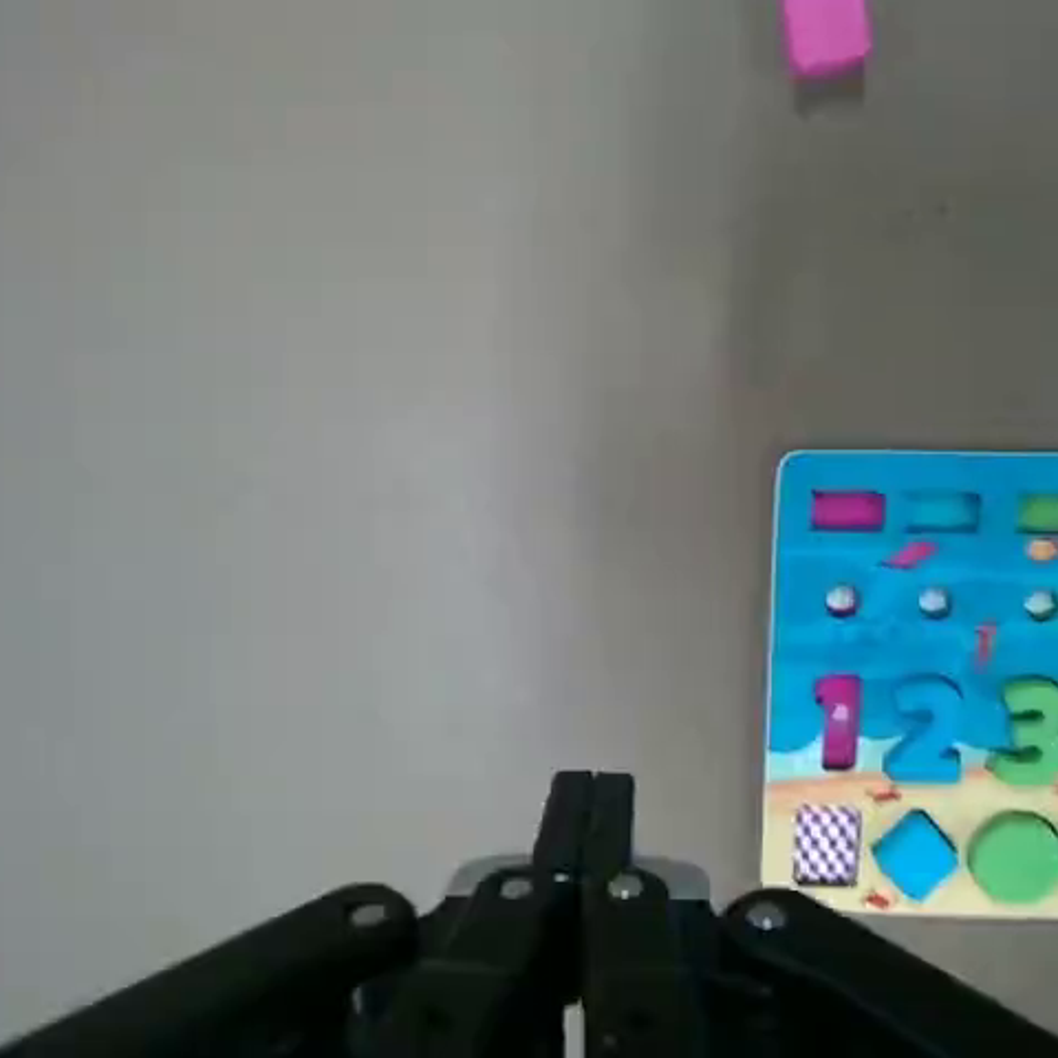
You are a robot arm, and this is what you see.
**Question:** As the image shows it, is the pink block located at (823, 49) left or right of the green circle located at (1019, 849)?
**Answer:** left

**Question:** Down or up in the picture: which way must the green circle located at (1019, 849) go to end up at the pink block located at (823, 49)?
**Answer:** up

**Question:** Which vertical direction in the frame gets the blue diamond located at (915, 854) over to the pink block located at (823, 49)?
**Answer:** up

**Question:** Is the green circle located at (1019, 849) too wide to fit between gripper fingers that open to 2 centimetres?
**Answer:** yes

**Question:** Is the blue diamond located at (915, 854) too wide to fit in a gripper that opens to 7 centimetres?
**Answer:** no

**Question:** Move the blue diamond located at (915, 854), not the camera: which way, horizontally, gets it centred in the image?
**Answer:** left

